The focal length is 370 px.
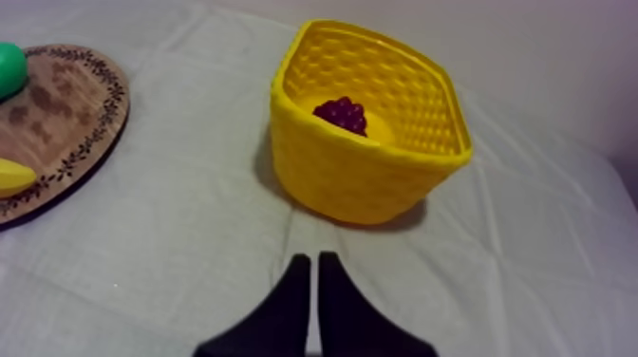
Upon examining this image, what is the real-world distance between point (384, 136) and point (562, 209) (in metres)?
0.306

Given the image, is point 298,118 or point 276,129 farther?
point 276,129

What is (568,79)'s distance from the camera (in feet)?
2.027

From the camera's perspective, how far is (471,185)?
1.459 ft

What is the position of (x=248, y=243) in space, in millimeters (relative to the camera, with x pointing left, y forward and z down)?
(68, 299, 53)

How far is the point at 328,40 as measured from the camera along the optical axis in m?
0.409

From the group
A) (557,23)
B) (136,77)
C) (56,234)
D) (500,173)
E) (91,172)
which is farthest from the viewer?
(557,23)

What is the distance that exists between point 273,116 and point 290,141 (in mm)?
25

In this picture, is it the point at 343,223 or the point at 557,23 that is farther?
the point at 557,23

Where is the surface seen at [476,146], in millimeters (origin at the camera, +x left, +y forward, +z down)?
(-214, 511, -49)

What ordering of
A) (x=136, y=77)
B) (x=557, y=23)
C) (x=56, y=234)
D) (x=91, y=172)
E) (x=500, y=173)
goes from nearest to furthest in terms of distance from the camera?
(x=56, y=234), (x=91, y=172), (x=136, y=77), (x=500, y=173), (x=557, y=23)

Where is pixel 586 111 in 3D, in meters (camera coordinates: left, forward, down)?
(-0.561, 0.657, -0.150)

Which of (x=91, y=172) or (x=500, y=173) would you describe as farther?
(x=500, y=173)

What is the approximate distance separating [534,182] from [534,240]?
0.124 metres

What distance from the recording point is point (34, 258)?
0.220m

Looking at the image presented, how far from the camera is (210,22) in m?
0.529

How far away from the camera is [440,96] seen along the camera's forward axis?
0.408 meters

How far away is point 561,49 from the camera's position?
22.95 inches

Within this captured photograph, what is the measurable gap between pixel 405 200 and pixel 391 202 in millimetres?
13

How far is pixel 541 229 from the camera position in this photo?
0.432 meters

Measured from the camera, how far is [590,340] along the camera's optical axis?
327mm

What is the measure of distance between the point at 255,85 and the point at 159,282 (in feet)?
0.923

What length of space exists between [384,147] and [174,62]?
32.7 cm
